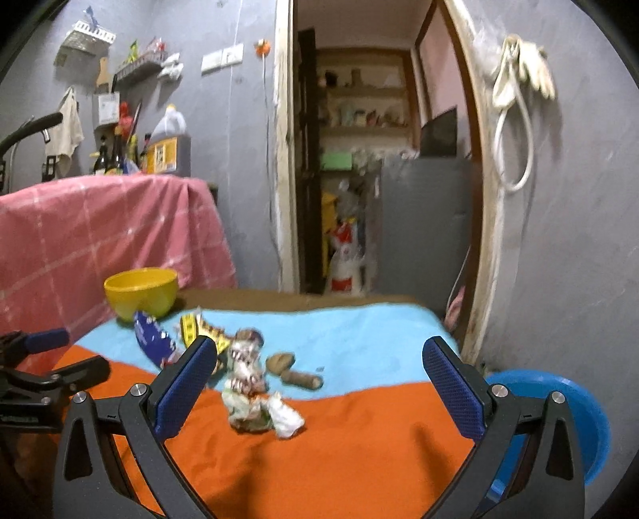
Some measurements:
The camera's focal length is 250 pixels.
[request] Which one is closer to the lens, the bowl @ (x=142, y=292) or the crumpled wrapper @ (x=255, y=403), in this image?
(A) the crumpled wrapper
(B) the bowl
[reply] A
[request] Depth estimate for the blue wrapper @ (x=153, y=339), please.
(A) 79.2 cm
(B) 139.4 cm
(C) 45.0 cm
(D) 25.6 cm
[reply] D
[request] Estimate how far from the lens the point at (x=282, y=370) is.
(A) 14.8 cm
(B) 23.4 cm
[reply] B
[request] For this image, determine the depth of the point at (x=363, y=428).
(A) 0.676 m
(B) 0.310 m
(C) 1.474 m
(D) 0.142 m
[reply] D
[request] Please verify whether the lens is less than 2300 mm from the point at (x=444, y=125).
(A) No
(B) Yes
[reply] B
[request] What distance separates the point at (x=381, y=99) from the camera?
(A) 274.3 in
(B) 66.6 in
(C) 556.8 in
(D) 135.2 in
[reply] B
